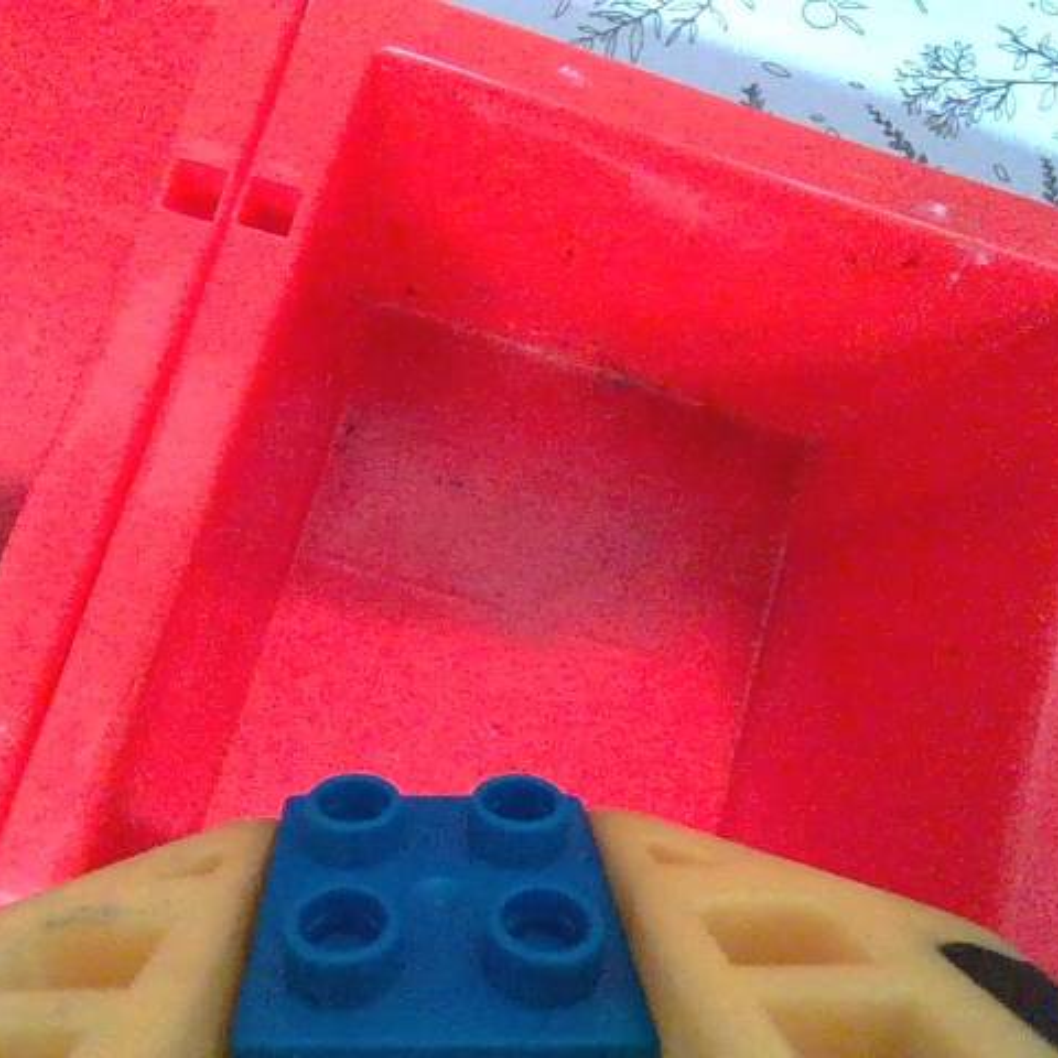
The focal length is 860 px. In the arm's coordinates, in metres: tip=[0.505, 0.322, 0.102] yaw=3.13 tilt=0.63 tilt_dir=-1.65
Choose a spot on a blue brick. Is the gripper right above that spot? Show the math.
Blue brick: pixel (450, 915)
Where the gripper would land: (433, 856)
Error right in the picture: about 0.000 m
Error up in the picture: about -0.001 m
Picture right, in the arm's axes = (cos(yaw), sin(yaw)) = (cos(3.13), sin(3.13)) = (-1.000, 0.012)
Picture up, in the arm's axes = (-sin(yaw), cos(yaw)) = (-0.012, -1.000)
Move = error right * picture right + error up * picture up = 0.000 * (-1.000, 0.012) + (-0.001) * (-0.012, -1.000) = (0.000, 0.001) m
Target = tip + move = (0.505, 0.322) + (0.000, 0.001) = (0.505, 0.323) m
Length of the move = sqrt(0.000^2 + 0.001^2) = 0.001 m
Lined up (within 0.02 m)? 0.001 < 0.02, so yes
